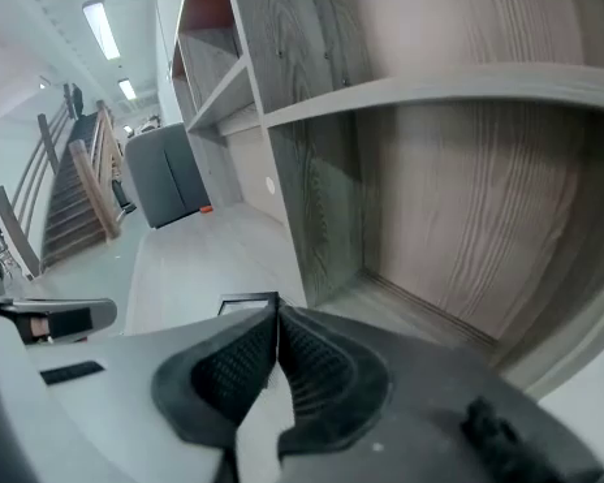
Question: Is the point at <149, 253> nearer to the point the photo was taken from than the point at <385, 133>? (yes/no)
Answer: No

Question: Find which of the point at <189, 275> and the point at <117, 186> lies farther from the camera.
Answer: point at <117, 186>

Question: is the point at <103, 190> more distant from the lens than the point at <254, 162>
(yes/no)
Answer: Yes

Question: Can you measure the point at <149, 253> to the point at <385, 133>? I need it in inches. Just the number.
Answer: 27.9

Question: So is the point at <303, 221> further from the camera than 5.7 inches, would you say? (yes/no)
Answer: Yes

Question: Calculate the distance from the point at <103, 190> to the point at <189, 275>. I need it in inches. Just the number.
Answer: 107.4

